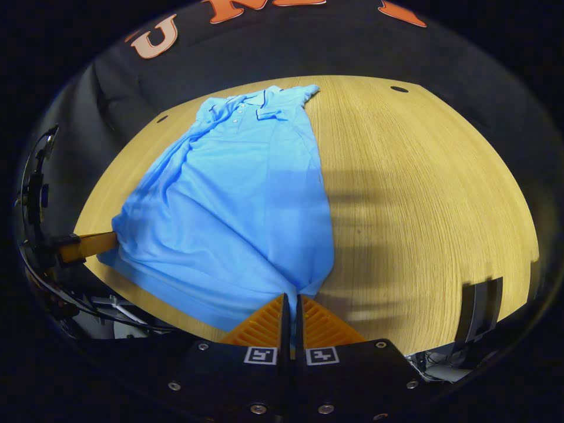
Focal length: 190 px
Distance, the wooden table located at x=430, y=194 to the spot at pixel x=329, y=215? Tell me briefly.
approx 12.4 centimetres
please estimate depth for the light blue polo shirt located at x=231, y=200
Tell me briefly.
It's about 20.5 centimetres away.
Which is further off, the spot at pixel x=422, y=264 or the wooden table located at x=430, y=194? Tell me briefly.
the wooden table located at x=430, y=194
Checking: how far is the spot at pixel x=443, y=167 from my camera right now? Tell me briefly.
About 17.6 centimetres from the camera.
Can you measure the light blue polo shirt located at x=231, y=200 to the spot at pixel x=422, y=264? Tell me briefly.
I get 20.9 centimetres.
Can you tell how far the spot at pixel x=222, y=209 is from the camera? Tell me briefly.
It's roughly 19.7 centimetres from the lens.
